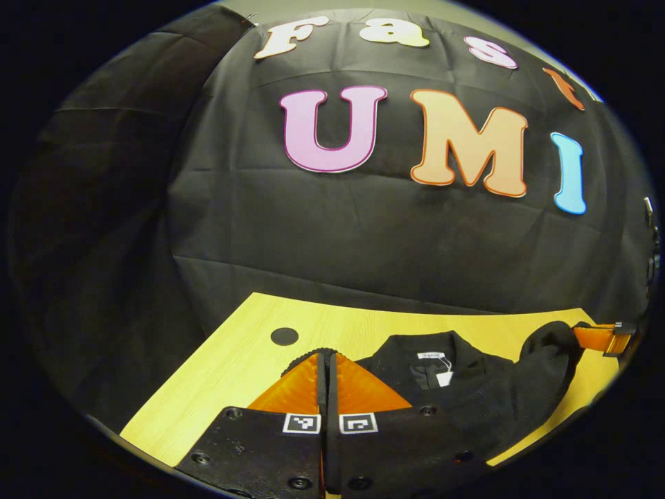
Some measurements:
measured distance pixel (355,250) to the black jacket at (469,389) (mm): 447
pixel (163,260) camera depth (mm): 590
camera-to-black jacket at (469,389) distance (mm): 212
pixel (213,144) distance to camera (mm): 551
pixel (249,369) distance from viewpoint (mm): 264
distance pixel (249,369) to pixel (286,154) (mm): 572
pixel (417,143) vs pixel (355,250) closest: pixel (417,143)
